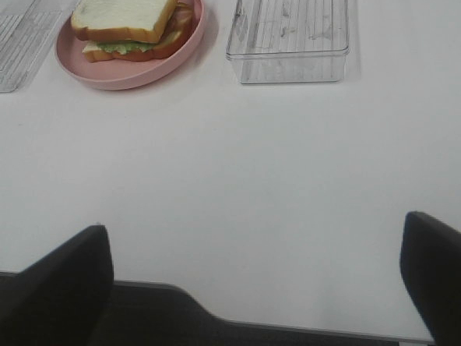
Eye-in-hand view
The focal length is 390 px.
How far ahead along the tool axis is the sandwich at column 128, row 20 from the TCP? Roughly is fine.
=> 41 cm
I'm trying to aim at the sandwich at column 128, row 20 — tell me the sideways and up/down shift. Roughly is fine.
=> left: 14 cm, then up: 4 cm
